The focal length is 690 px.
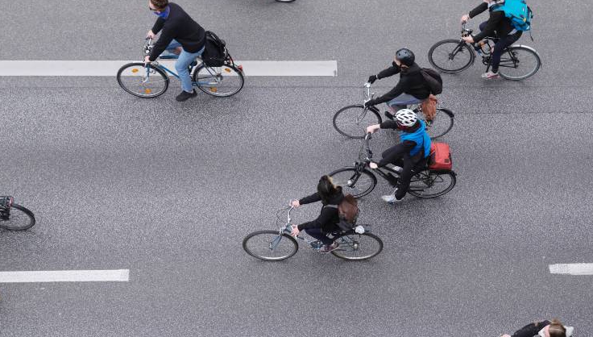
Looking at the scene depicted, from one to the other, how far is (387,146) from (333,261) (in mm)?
2195

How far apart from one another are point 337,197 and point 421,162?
163 cm

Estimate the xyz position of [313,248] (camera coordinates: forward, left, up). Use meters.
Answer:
(9.69, -0.25, -1.13)

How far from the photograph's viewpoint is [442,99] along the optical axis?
11514 mm

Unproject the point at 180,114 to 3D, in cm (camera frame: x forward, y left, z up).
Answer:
(1121, 189, 89)

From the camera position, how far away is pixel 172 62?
11576mm

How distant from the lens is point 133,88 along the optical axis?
11271 millimetres

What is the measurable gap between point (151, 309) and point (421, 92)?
194 inches

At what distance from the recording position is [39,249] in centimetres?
985

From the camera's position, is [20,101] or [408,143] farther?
[20,101]

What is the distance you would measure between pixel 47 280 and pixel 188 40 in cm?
400

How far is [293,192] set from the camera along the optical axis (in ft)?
34.0

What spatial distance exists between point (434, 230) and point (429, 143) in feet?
4.74

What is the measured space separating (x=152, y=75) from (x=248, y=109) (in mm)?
1636

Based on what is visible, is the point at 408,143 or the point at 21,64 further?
the point at 21,64

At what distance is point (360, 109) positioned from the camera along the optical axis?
10.9 meters

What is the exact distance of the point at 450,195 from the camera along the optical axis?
1047 cm

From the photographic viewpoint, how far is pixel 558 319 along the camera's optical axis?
9.43 metres

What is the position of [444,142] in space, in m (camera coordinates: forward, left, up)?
(11.05, -2.38, 0.42)

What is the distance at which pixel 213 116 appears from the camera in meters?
11.2
